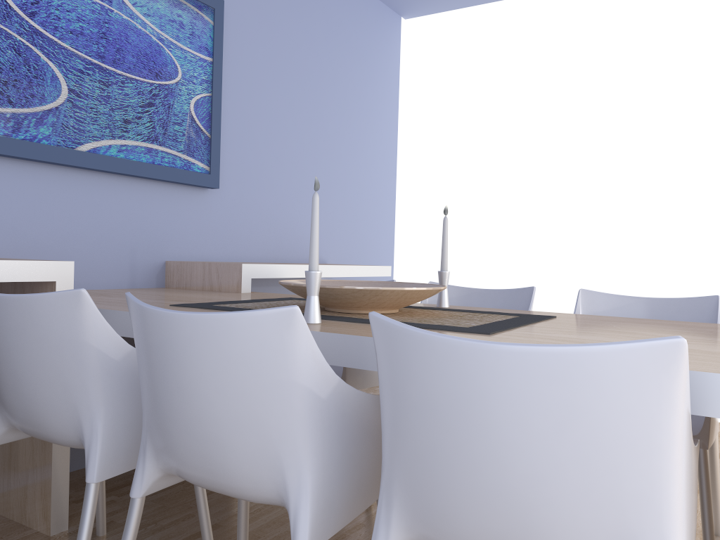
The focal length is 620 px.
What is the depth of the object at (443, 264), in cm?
212.4
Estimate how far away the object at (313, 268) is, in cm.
147.6
